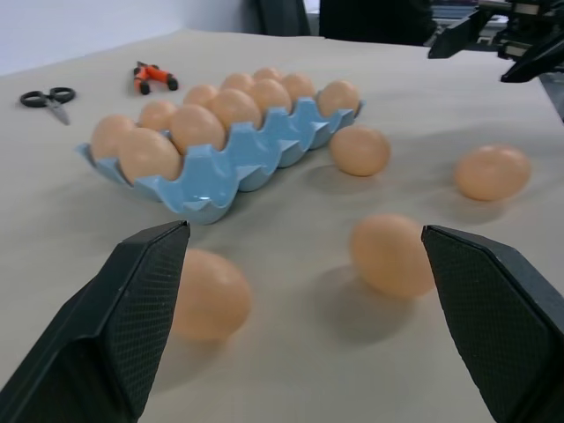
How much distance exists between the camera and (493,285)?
0.07 metres

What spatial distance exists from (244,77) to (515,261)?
315 millimetres

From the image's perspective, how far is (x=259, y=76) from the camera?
0.36m

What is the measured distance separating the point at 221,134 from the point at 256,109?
46 mm

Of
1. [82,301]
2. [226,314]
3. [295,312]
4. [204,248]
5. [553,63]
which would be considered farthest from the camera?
[553,63]

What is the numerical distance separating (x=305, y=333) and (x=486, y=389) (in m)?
0.10

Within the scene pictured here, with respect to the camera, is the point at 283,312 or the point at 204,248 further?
the point at 204,248

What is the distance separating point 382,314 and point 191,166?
0.510 ft

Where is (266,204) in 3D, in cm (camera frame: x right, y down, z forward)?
(-1.1, -0.6, 25.8)

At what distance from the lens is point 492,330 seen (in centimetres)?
7.0

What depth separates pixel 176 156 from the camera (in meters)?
0.25

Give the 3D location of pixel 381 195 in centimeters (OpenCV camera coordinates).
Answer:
(7.7, -1.3, 26.7)

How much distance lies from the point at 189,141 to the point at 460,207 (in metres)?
0.21

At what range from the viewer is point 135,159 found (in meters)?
0.23

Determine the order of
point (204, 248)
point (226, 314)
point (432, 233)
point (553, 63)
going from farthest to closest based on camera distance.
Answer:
point (553, 63), point (204, 248), point (226, 314), point (432, 233)

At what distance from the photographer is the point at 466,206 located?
252 mm

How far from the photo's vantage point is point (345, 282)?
0.19m

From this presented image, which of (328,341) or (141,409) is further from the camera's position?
(328,341)

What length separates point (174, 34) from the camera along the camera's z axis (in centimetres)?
84.5

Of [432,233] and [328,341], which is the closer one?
[432,233]

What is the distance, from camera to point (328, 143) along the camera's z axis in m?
0.34

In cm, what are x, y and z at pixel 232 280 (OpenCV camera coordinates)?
(-2.1, 3.0, 15.3)

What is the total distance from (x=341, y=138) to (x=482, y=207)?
117 mm
